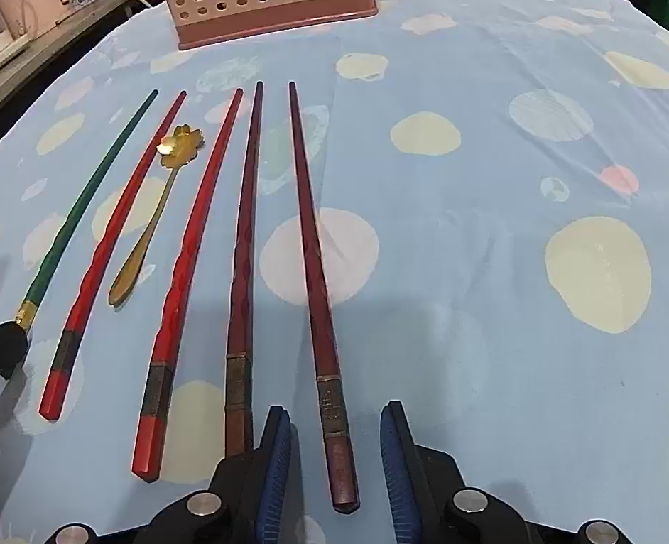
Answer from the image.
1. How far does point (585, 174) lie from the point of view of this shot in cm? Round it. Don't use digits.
Seventeen centimetres
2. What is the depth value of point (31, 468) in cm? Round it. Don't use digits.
Thirteen centimetres
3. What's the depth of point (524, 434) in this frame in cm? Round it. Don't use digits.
Eleven centimetres
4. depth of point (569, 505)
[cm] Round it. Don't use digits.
Nine centimetres
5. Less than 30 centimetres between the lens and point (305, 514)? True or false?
True
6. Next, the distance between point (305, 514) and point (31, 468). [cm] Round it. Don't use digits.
Eleven centimetres
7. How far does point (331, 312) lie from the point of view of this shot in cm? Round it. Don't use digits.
Fifteen centimetres
